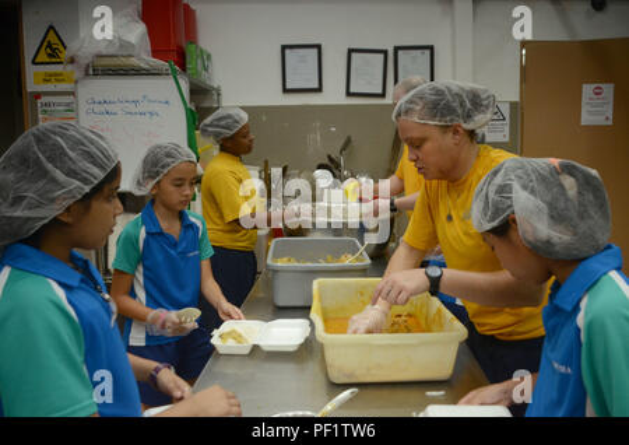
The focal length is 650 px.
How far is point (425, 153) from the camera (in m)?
1.94
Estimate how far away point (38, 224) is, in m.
1.39
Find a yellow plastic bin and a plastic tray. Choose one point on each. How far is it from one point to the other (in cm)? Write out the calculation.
Yellow plastic bin: at (385, 346), depth ≈ 164.5 cm
Plastic tray: at (305, 273), depth ≈ 225.8 cm
Gap across the image ≈ 25.1 cm
Depth gap = 225.8 - 164.5 = 61.3 cm
Distance = √(gap across the image² + depth gap²) = √(25.1² + 61.3²) = 66.2 cm
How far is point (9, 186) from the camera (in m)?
1.40
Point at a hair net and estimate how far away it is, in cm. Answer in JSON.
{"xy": [547, 206], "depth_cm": 137.4}
